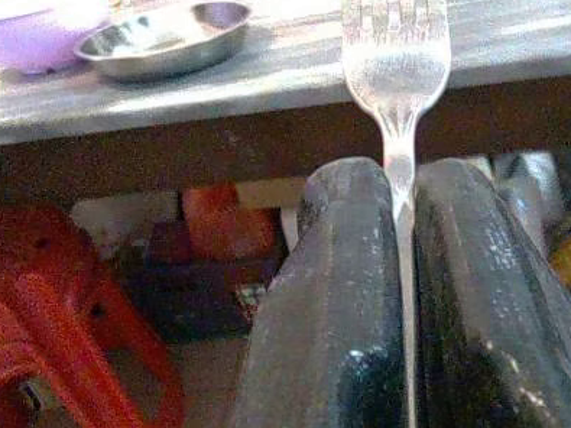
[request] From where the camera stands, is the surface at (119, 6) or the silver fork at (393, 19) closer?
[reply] silver fork at (393, 19)
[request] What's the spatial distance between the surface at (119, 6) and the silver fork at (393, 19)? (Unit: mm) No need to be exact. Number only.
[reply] 728
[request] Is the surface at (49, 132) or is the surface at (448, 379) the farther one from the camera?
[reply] surface at (49, 132)
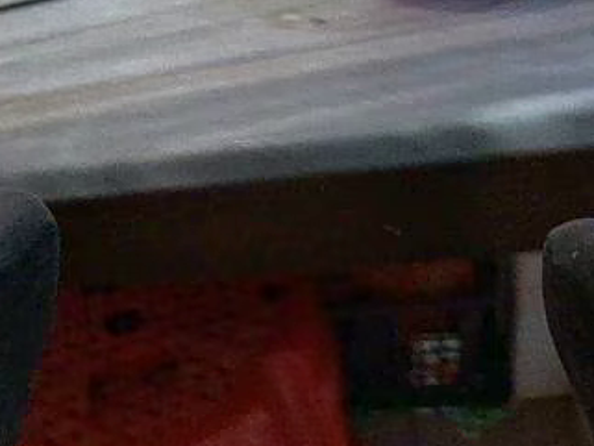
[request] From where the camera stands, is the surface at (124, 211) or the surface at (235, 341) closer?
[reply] surface at (124, 211)
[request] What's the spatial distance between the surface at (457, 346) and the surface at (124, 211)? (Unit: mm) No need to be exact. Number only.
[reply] 788
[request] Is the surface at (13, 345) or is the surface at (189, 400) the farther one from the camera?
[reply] surface at (189, 400)
